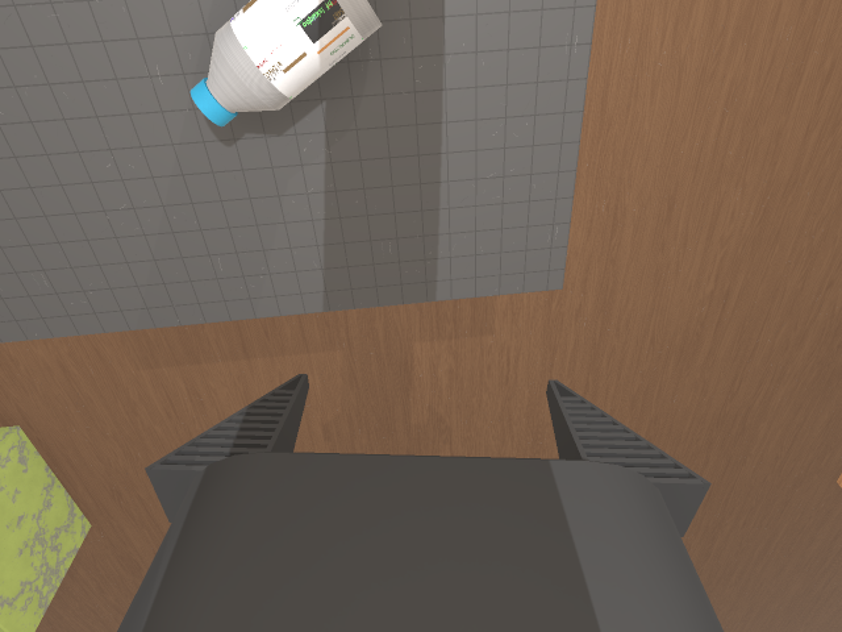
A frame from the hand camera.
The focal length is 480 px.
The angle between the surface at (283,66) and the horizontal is 22 deg.
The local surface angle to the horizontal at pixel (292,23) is 7 deg.
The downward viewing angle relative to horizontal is 57 deg.
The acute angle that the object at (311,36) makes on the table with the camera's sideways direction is 34 deg.
